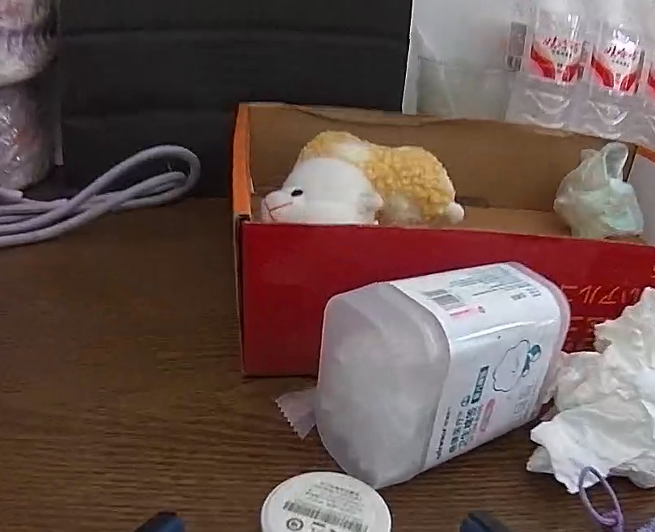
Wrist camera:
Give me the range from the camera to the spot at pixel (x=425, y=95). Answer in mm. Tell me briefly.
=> Maybe 507 mm.
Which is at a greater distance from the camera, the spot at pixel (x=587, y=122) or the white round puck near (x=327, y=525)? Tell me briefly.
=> The spot at pixel (x=587, y=122).
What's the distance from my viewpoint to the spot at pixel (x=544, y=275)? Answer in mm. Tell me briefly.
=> About 237 mm from the camera.
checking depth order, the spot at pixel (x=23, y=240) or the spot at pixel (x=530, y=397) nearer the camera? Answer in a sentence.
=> The closer one is the spot at pixel (x=530, y=397).
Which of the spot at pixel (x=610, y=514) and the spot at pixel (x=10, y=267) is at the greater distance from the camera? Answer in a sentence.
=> The spot at pixel (x=10, y=267) is more distant.
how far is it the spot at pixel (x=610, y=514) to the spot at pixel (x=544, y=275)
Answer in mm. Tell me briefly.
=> Straight line: 99 mm.
